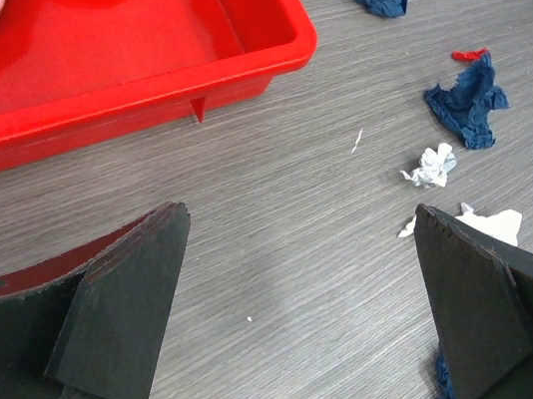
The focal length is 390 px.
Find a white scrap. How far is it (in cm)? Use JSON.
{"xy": [435, 165], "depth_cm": 31.5}
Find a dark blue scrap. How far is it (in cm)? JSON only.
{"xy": [462, 107], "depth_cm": 34.1}
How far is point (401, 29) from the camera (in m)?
0.380
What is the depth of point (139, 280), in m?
0.105
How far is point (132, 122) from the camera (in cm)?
24.5
